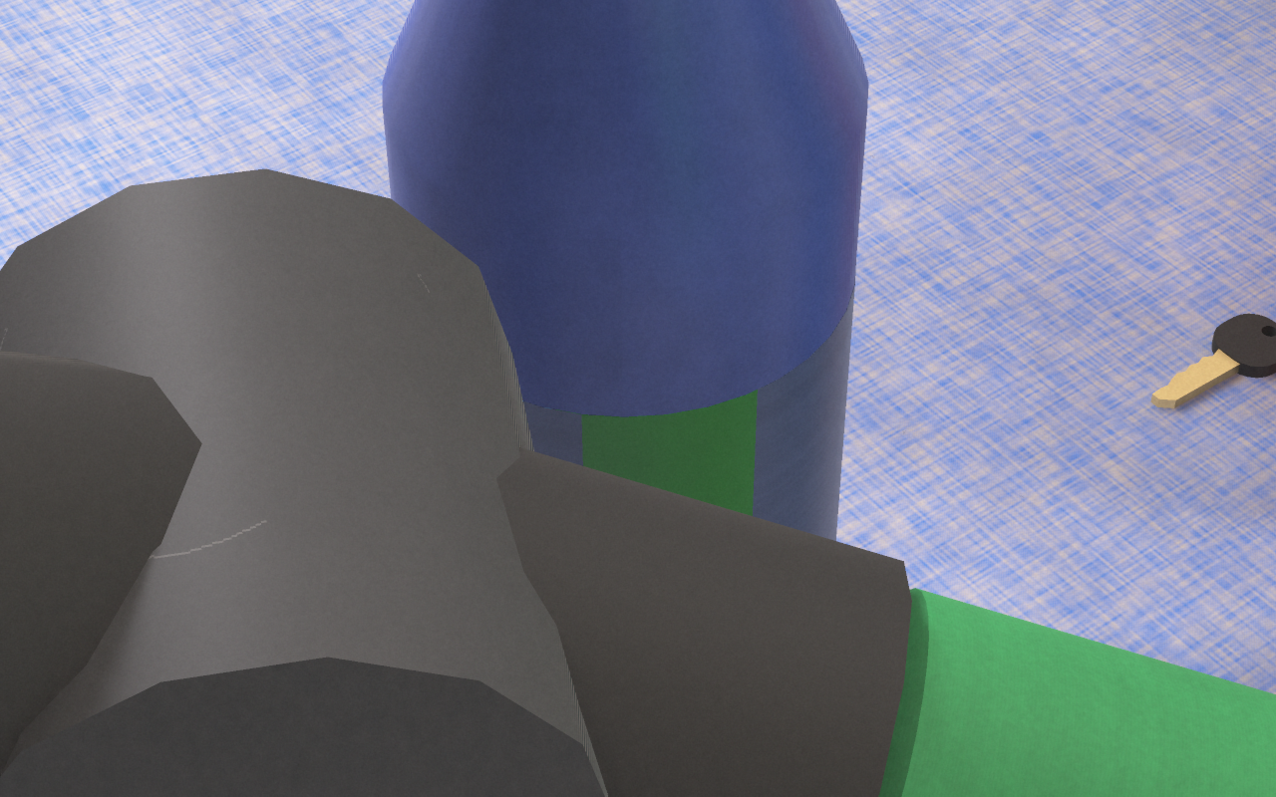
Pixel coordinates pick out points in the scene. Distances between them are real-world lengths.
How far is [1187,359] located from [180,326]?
1.284ft

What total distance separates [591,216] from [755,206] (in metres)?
0.024

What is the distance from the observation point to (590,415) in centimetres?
38.4

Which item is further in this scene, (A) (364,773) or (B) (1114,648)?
(B) (1114,648)

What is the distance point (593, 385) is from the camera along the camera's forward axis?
38.0cm

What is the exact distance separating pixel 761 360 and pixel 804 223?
0.080ft

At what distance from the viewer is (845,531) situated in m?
0.572

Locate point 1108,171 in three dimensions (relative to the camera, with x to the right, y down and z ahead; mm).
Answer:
(127, -61, 669)

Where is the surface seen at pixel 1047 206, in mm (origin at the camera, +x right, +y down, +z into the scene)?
(109, -51, 658)

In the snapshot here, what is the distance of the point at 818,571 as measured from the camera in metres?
0.276

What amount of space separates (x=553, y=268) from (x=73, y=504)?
0.133 meters

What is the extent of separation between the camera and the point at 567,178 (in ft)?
1.171

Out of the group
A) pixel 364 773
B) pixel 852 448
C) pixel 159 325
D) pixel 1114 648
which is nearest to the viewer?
pixel 364 773

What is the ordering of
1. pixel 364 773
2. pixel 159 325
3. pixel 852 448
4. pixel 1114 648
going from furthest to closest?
pixel 852 448 → pixel 1114 648 → pixel 159 325 → pixel 364 773

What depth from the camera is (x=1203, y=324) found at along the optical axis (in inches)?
24.55

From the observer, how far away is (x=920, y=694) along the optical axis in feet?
0.889

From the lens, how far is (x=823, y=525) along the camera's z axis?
431mm

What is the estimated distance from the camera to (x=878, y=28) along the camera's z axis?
718 mm

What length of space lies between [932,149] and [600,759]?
436mm

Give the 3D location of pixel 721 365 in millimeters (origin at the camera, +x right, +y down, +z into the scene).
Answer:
(13, -5, 380)

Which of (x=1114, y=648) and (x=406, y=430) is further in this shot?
(x=1114, y=648)

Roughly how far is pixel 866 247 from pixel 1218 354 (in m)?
0.095
